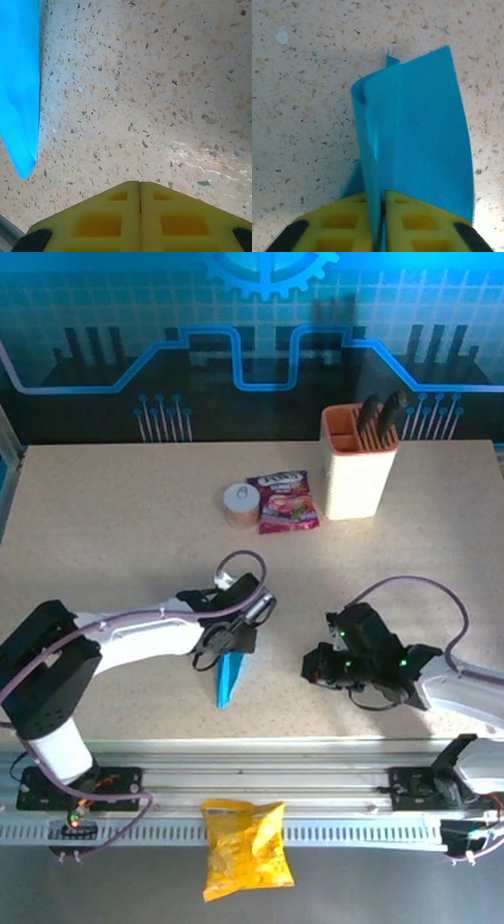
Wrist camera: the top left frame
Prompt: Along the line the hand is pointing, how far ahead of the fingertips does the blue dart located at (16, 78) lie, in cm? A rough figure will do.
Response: 10 centimeters.

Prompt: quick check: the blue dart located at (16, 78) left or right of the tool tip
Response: Left.

